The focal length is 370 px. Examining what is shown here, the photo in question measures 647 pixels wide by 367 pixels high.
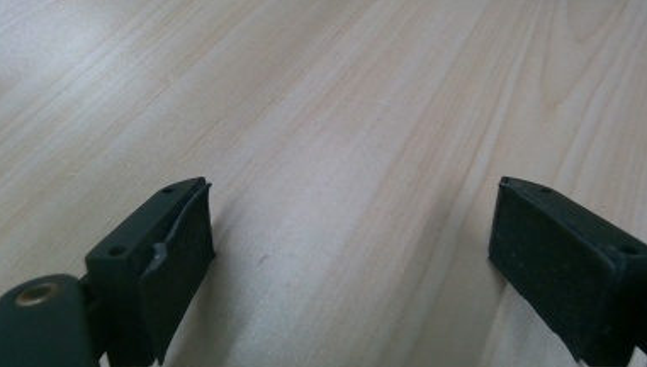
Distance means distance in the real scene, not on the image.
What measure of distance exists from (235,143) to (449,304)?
0.083 metres

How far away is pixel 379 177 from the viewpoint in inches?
4.74

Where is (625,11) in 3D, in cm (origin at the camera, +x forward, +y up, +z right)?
(15.8, 7.4, 12.9)

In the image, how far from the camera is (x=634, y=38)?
0.151m

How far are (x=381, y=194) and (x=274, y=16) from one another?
9.1 cm

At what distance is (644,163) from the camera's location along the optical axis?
12.5 cm

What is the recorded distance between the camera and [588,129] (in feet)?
0.428

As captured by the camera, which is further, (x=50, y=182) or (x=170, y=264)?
(x=50, y=182)

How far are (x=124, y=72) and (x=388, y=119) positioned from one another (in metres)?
0.101

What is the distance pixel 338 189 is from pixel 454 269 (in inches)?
1.64

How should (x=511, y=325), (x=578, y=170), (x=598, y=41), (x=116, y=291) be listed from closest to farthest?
1. (x=116, y=291)
2. (x=511, y=325)
3. (x=578, y=170)
4. (x=598, y=41)

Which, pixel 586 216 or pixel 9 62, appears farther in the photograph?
pixel 9 62

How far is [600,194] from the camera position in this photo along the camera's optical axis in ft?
0.392

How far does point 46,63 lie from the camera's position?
138mm

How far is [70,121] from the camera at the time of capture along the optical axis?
0.127 metres

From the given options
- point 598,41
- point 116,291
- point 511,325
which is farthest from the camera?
point 598,41

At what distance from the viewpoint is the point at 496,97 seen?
0.446ft

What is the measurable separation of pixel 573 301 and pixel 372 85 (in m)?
0.097

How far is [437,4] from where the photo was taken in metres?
0.158

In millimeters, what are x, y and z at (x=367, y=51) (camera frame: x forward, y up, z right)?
(145, 52, 17)

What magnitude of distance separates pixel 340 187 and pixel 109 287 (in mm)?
72

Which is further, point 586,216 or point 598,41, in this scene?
point 598,41

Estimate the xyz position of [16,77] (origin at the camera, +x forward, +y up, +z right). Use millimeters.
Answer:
(135, 40, -116)
